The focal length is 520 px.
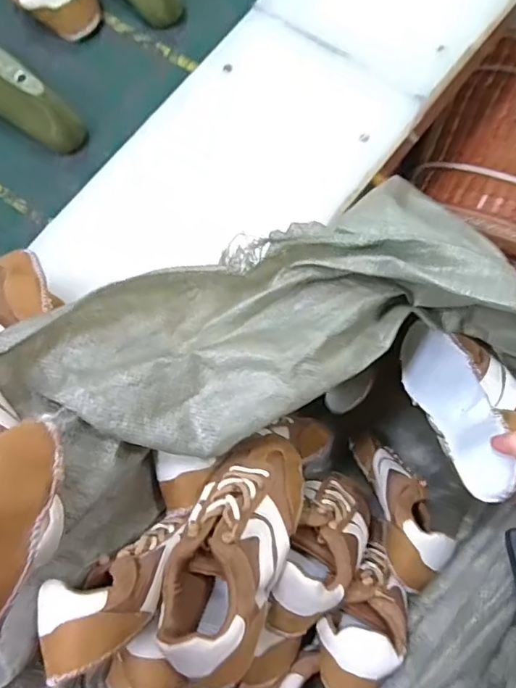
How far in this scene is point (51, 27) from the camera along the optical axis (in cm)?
79.0

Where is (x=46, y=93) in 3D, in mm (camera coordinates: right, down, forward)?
(-231, -269, 668)

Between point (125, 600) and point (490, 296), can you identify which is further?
point (490, 296)

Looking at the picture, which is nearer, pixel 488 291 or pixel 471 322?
pixel 488 291

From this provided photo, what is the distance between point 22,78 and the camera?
26.13 inches

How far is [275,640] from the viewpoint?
0.46 m

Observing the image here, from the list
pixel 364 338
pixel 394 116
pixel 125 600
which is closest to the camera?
pixel 125 600

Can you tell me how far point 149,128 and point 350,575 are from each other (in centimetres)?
54.0

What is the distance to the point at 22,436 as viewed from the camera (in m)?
0.25

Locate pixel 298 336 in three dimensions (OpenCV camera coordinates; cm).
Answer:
(3.9, -0.3, 47.8)

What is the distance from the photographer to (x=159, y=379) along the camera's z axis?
1.541 ft

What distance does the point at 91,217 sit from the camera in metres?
0.65

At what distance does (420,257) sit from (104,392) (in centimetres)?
29.7

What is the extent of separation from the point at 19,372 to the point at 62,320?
57 millimetres

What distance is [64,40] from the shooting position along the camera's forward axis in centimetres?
79.9

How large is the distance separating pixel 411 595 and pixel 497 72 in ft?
2.53

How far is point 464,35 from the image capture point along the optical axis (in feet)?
2.13

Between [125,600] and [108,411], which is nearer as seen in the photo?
[125,600]

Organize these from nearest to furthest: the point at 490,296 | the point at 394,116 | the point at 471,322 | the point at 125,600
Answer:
the point at 125,600, the point at 490,296, the point at 471,322, the point at 394,116

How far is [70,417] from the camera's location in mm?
458

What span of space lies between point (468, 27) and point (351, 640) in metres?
0.70

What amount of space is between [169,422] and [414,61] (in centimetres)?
50.4

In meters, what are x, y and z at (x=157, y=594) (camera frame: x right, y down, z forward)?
(-0.084, 0.213, 0.417)
